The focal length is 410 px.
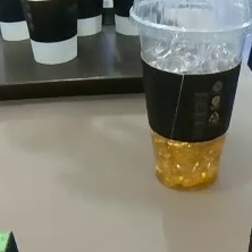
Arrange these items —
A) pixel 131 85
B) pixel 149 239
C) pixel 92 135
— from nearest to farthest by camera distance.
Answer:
pixel 149 239
pixel 92 135
pixel 131 85

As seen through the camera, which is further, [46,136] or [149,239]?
[46,136]

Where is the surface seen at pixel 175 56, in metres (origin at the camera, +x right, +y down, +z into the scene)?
(0.033, -0.047, 0.272)

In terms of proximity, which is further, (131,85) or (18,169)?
(131,85)

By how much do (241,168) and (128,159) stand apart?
0.105 metres

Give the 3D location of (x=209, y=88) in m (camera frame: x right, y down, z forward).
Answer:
(0.058, -0.026, 0.281)

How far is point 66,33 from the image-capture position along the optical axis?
542 mm

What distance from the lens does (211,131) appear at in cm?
30.4

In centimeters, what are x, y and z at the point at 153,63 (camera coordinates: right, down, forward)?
(1.9, -4.4, 28.6)

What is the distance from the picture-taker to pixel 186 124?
11.72 inches

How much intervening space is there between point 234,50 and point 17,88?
29.0 cm

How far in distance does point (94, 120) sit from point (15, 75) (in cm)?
16.6

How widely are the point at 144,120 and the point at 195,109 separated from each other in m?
0.155

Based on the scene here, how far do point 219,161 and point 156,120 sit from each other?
2.86 inches

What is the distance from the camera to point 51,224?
31.8cm

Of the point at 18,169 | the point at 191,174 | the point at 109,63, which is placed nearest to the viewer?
the point at 191,174

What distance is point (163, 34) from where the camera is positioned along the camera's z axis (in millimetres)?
264

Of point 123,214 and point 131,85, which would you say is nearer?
point 123,214

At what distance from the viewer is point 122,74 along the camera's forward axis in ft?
1.739

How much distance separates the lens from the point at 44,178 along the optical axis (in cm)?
36.7

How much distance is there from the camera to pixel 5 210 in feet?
1.087

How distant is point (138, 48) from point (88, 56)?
7.5cm

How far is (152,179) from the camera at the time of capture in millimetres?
358
